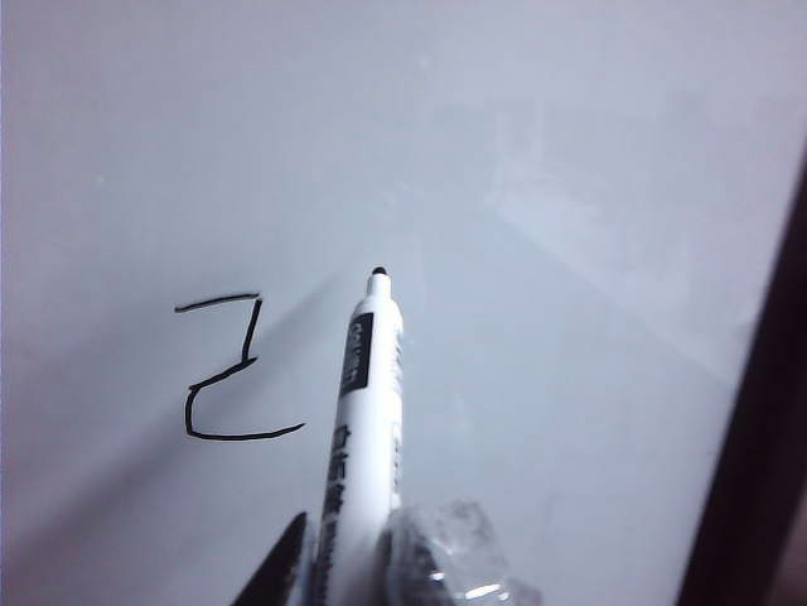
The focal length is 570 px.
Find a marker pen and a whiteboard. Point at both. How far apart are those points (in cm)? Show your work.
Marker pen: at (362, 493), depth ≈ 10.2 cm
Whiteboard: at (564, 176), depth ≈ 22.6 cm
Offset in the image plane ≈ 10.8 cm
Depth offset = 22.6 − 10.2 = 12.4 cm
Total distance = √(offset in the image plane² + depth offset²) = √(10.8² + 12.4²) = 16.4 cm
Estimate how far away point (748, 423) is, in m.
0.265
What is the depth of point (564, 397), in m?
0.265
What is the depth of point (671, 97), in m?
0.215
